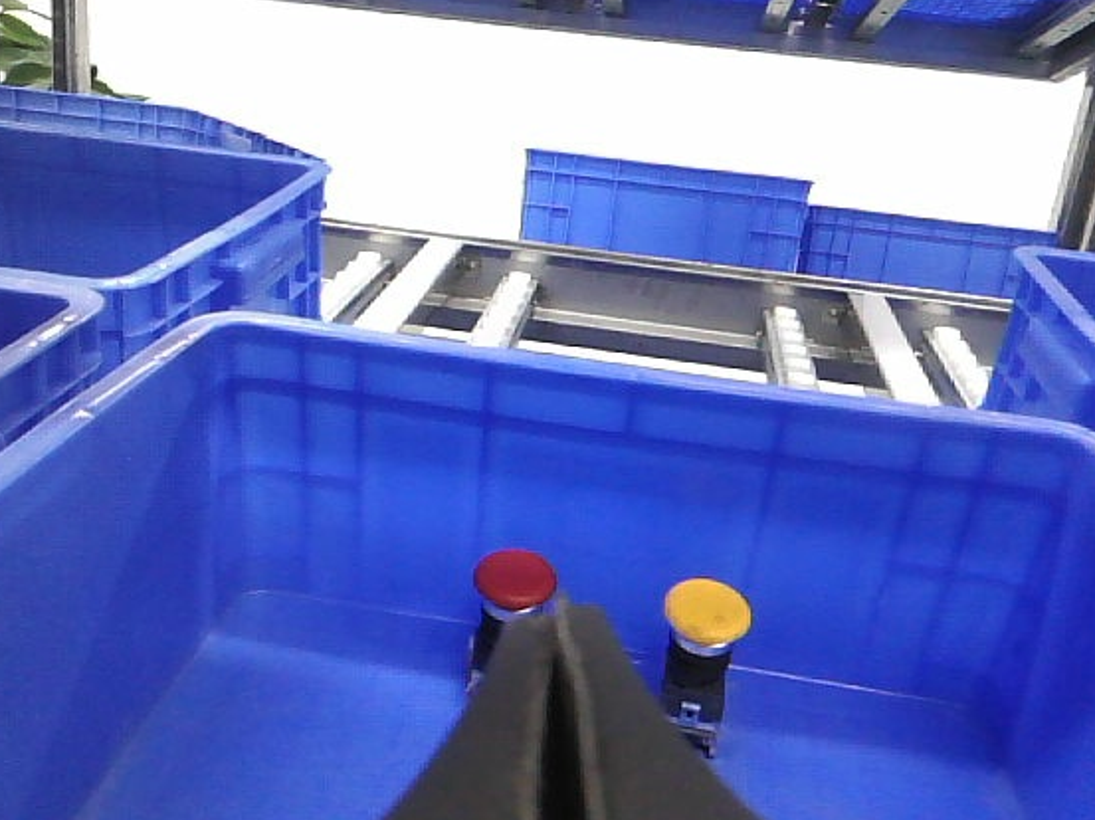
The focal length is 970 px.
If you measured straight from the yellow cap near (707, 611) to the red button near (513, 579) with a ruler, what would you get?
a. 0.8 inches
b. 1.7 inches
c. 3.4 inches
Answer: c. 3.4 inches
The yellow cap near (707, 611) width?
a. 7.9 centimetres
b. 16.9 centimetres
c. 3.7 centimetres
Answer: c. 3.7 centimetres
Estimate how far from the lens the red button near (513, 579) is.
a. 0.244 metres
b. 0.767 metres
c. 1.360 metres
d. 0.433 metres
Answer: d. 0.433 metres
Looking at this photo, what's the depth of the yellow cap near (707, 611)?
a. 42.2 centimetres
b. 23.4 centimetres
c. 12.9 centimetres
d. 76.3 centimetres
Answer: a. 42.2 centimetres
